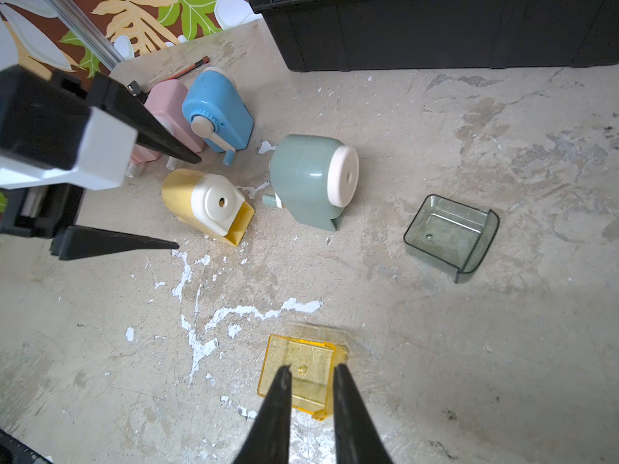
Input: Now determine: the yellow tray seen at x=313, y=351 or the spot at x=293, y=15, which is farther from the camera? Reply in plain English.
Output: In terms of distance to the camera, between the yellow tray seen at x=313, y=351 and the spot at x=293, y=15 the larger belongs to the spot at x=293, y=15.
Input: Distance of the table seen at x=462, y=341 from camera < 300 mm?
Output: Yes
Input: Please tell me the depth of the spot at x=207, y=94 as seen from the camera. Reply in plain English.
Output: From the lens, the spot at x=207, y=94 is about 314 mm away.
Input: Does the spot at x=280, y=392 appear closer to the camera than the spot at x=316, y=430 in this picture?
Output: Yes
